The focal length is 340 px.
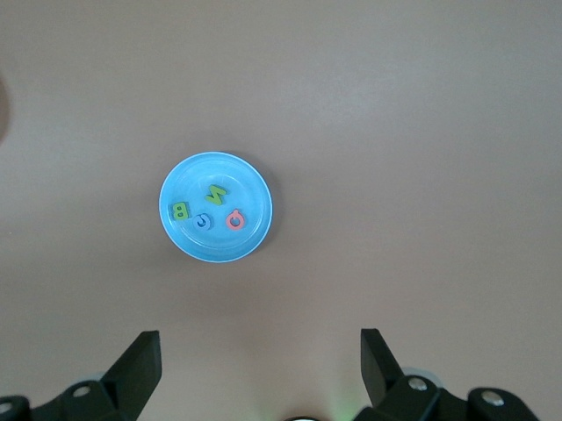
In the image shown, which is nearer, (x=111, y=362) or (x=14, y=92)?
(x=14, y=92)

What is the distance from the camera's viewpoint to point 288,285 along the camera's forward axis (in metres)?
0.648

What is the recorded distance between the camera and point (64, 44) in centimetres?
56.5

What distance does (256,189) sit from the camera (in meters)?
0.598

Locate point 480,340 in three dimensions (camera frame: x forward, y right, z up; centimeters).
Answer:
(66.0, 38.7, -25.3)

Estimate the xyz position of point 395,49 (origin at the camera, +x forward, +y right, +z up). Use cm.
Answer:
(54.8, 18.3, 26.4)

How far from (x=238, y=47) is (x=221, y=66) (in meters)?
0.040

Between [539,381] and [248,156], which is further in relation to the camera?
[539,381]

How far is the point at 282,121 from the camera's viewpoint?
22.85 inches

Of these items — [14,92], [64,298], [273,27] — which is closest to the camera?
[273,27]

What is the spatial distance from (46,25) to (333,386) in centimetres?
84.5

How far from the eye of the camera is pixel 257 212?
607 millimetres

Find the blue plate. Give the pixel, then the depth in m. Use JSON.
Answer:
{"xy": [190, 238], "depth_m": 0.623}

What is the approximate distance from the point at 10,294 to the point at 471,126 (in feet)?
3.031

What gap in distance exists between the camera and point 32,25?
560 millimetres

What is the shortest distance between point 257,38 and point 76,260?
0.531 m

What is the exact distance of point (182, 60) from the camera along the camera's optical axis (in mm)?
563

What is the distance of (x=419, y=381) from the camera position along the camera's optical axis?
0.103 m
